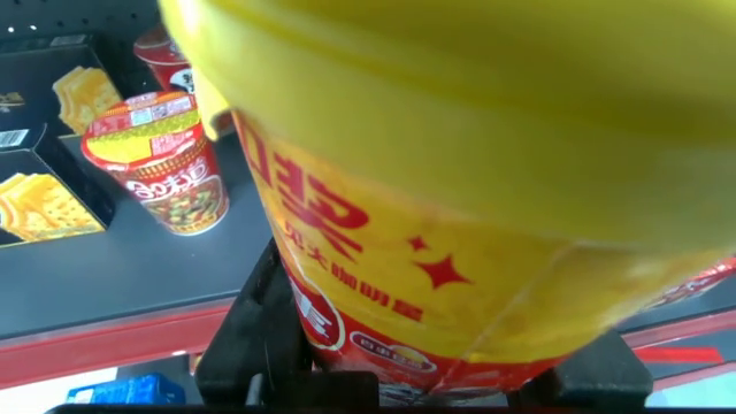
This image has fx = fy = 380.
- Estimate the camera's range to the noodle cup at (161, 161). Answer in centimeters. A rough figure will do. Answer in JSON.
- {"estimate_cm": 27}
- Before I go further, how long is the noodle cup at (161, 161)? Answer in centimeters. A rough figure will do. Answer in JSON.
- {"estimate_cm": 12}
